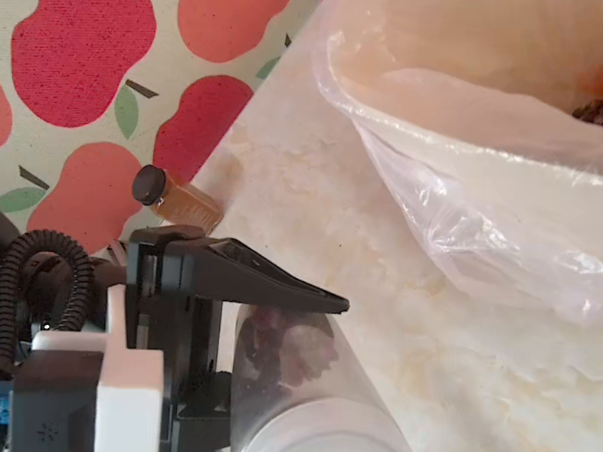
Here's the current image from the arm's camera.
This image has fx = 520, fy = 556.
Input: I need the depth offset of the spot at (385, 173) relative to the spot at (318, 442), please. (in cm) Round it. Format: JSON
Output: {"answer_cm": 12}
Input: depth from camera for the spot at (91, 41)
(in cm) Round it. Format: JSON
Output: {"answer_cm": 62}
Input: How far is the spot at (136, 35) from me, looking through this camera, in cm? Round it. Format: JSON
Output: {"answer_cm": 65}
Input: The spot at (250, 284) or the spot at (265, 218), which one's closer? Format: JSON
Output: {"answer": "spot at (250, 284)"}
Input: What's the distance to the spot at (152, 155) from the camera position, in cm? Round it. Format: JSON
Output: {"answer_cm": 74}
